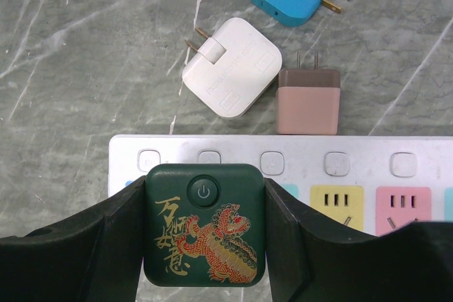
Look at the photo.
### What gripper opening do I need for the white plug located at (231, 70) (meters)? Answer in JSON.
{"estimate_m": 0.064}

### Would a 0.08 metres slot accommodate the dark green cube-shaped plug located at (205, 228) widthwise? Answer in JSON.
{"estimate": true}

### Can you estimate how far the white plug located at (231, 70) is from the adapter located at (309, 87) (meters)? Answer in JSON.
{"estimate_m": 0.056}

